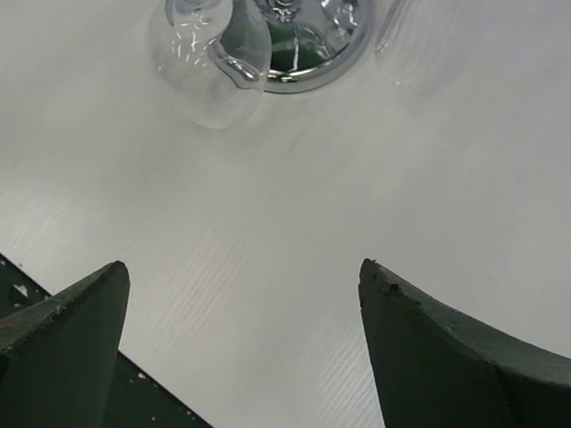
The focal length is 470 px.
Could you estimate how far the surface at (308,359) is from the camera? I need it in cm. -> 36.3
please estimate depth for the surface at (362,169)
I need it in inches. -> 15.1
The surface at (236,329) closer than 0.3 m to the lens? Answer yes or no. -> no
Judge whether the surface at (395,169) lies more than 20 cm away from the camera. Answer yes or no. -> yes
